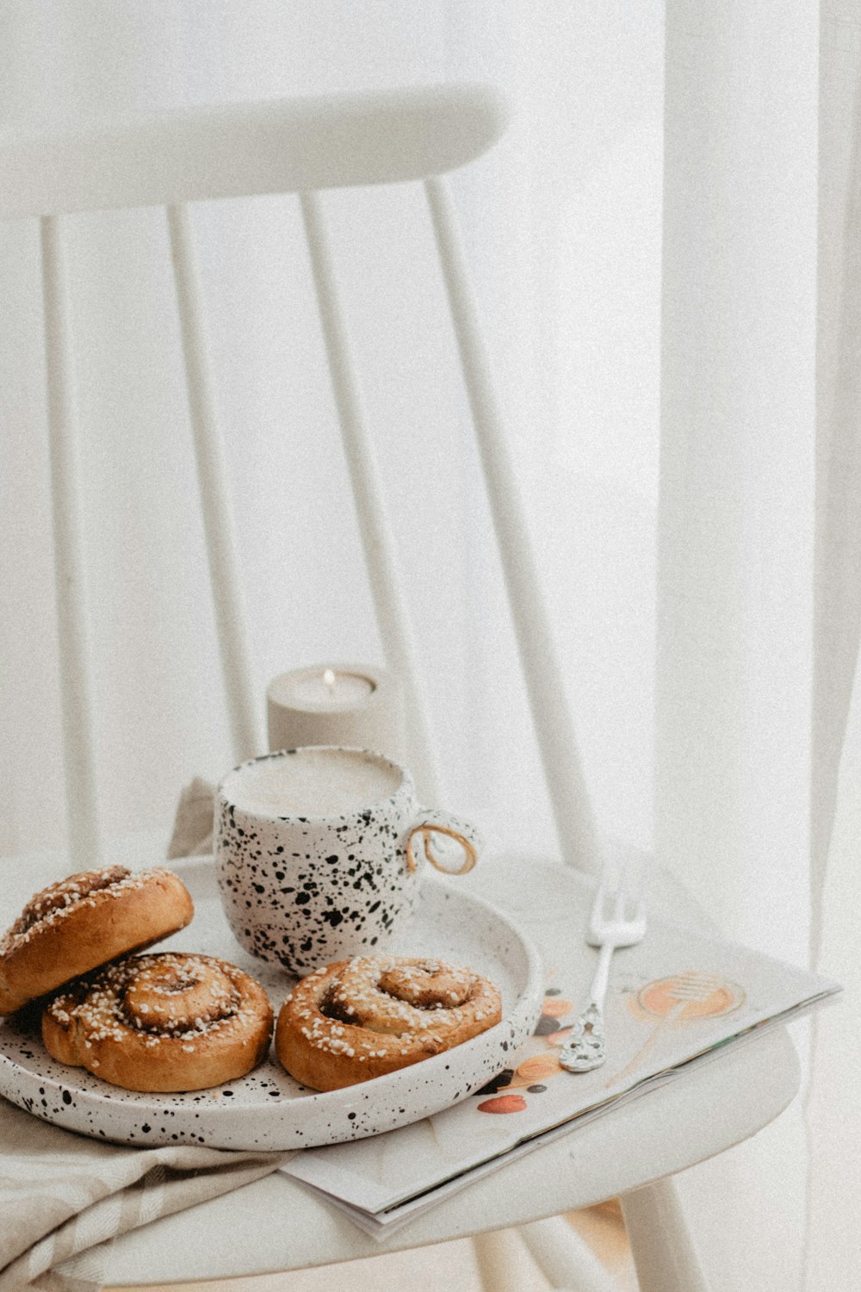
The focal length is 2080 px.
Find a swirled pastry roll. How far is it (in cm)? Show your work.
Location: (160, 1023)
Endpoints: (41, 1026), (271, 1018)
Size in the image = √((271 − 41)² + (1026 − 1018)²) = 230 px
True size ≈ 9.4 cm
Depth = focal length × true size / size in the image = 2080 × 9.4 / 230 = 85.0 cm
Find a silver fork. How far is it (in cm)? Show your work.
Location: (608, 942)
Endpoints: (577, 1071), (628, 867)
Size in the image = √((628 − 577)² + (1071 − 867)²) = 210 px
True size ≈ 10.1 cm
Depth = focal length × true size / size in the image = 2080 × 10.1 / 210 = 100.0 cm
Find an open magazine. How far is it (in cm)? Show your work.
Location: (553, 1100)
Endpoints: (332, 1201), (765, 956)
Size in the image = √((765 − 332)² + (1201 − 956)²) = 498 px
True size ≈ 21.2 cm
Depth = focal length × true size / size in the image = 2080 × 21.2 / 498 = 88.5 cm
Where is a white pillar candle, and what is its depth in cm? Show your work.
Location: (337, 708)
Endpoints: (266, 705), (403, 713)
Size in the image = √((403 − 266)² + (713 − 705)²) = 137 px
True size ≈ 7.1 cm
Depth = focal length × true size / size in the image = 2080 × 7.1 / 137 = 107.8 cm
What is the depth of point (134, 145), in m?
1.128
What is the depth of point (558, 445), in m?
1.577
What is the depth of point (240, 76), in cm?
158.7
